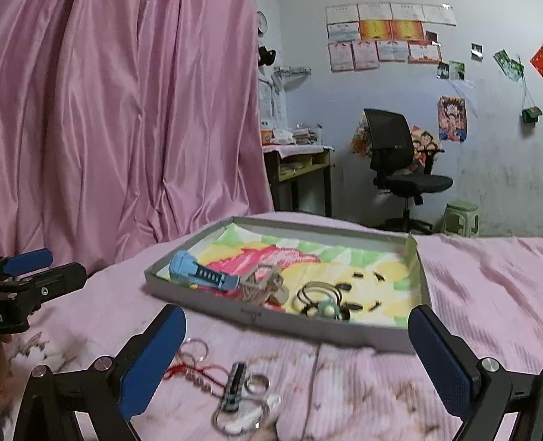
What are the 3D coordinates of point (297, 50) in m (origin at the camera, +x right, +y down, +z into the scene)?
(0.201, -1.522, 2.009)

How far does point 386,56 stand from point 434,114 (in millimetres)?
623

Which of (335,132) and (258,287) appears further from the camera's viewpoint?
(335,132)

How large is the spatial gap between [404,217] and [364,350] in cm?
175.0

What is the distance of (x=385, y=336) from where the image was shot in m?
0.215

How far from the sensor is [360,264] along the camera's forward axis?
39.8 cm

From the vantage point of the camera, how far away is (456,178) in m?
1.720

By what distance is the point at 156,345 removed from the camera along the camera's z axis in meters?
0.076

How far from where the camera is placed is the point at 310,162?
1.597 metres

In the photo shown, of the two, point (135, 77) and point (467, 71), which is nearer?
point (135, 77)

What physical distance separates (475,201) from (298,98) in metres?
1.737

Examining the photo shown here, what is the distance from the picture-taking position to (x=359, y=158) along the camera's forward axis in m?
2.047

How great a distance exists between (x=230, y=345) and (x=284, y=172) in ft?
3.569

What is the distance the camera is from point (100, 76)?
0.556m

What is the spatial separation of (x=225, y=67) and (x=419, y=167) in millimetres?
1603

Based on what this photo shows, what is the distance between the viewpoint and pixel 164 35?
0.806 metres

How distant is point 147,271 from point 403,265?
376 mm

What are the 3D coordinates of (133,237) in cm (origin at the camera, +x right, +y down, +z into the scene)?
(-36.7, 4.2, 63.2)

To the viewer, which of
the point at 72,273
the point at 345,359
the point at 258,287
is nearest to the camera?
the point at 72,273

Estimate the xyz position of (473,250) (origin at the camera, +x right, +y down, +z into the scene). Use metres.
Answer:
(0.391, 0.055, 0.403)

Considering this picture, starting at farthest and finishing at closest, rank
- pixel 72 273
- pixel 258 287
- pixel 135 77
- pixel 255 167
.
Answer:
pixel 255 167, pixel 135 77, pixel 258 287, pixel 72 273

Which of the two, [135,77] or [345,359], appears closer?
[345,359]

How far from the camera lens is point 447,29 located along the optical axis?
139.0 cm
